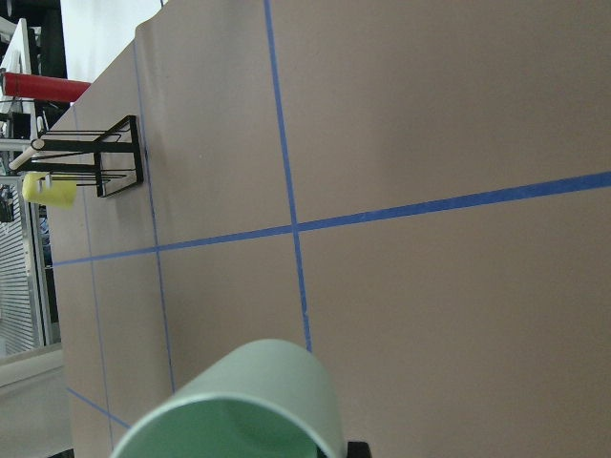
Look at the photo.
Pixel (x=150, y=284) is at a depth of 31.5 in.
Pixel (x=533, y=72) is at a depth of 12.8 in.
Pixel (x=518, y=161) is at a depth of 13.3 in.
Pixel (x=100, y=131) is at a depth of 34.5 in.
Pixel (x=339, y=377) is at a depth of 19.6 in.
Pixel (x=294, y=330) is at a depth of 21.3 in.
